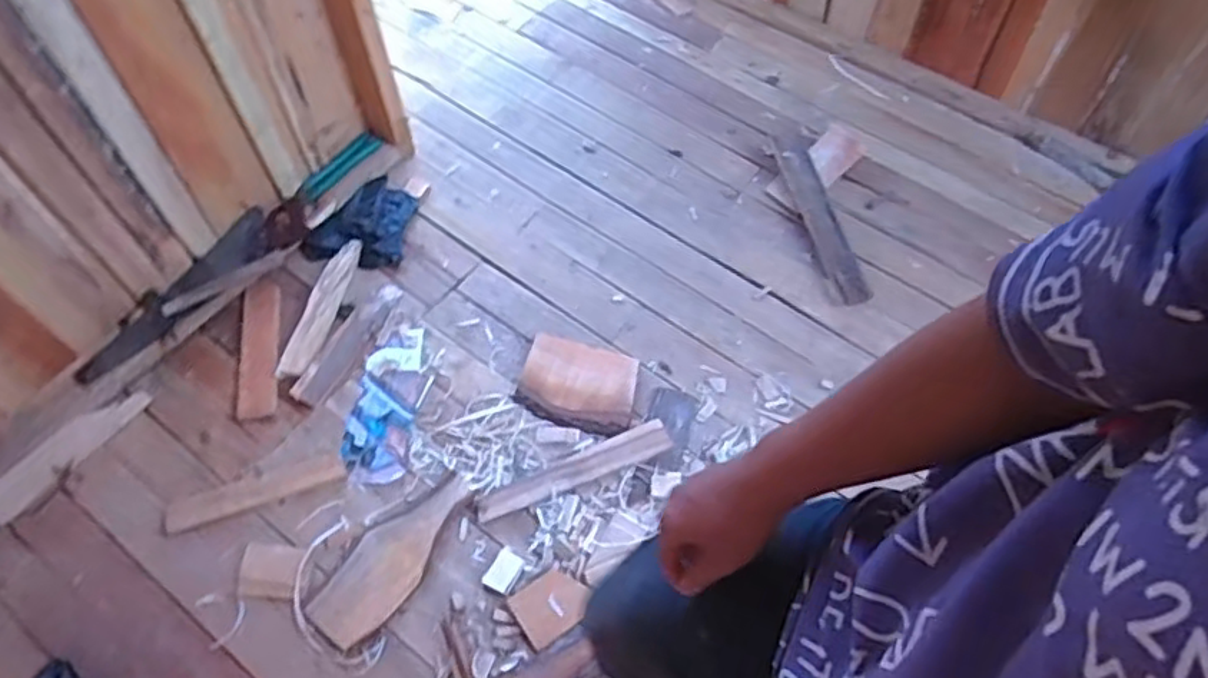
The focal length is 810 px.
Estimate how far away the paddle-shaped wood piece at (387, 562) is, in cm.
135.5
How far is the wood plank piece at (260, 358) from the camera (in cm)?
156.7
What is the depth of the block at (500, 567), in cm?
133.6
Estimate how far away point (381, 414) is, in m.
1.496
